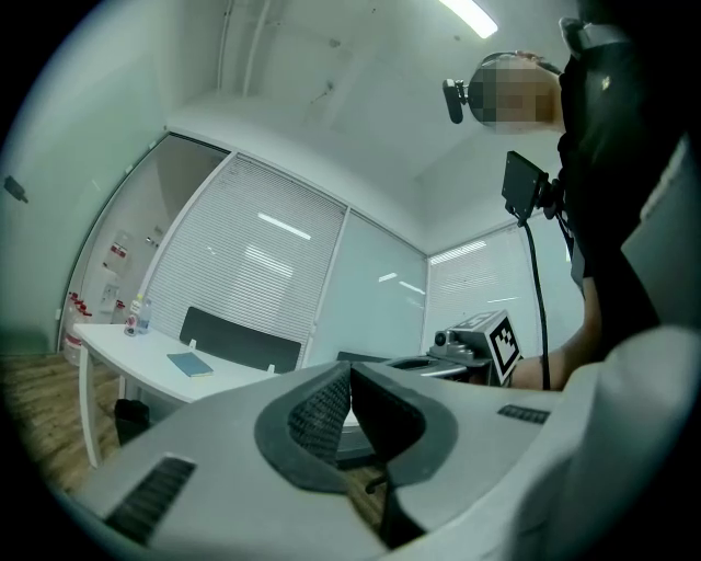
The distance between the camera and pixel (319, 175) comes out to 1.54 m.
Of pixel (347, 299) and pixel (249, 300), the one farther from the camera is pixel (347, 299).
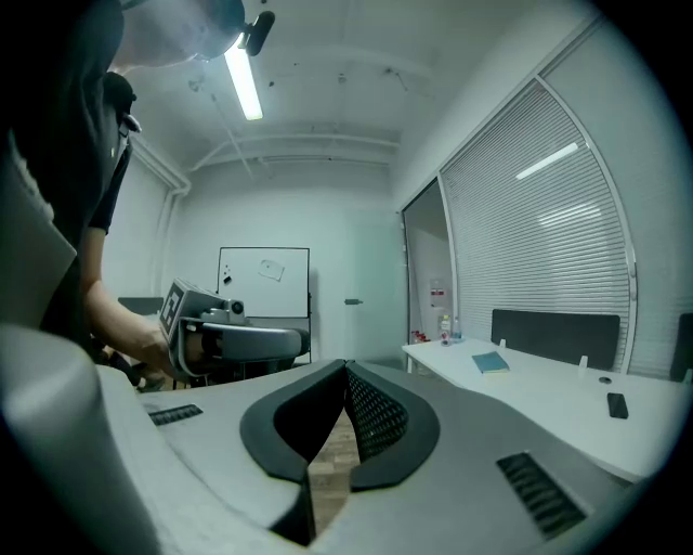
The distance between the camera and pixel (360, 206) comes out to 2.47 m.
Of the whiteboard at (264, 281) and the notebook at (491, 361), the one farther from the camera is the whiteboard.
